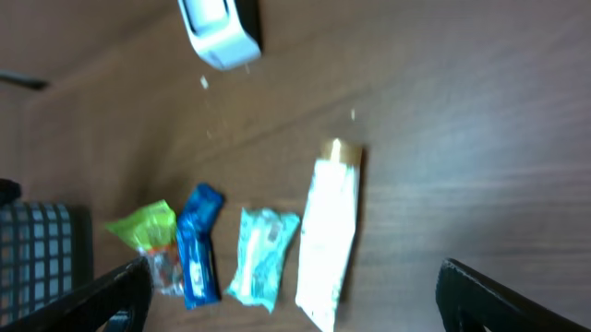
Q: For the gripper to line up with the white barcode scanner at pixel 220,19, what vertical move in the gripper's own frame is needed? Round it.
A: 8 cm up
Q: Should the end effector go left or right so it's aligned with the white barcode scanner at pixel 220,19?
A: left
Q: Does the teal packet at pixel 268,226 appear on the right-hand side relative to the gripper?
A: nope
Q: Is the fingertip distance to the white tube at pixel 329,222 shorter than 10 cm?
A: nope
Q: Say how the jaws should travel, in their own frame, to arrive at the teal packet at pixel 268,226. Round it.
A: 3 cm left, 16 cm down, 24 cm forward
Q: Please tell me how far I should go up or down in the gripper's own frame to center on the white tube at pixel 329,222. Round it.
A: 12 cm down
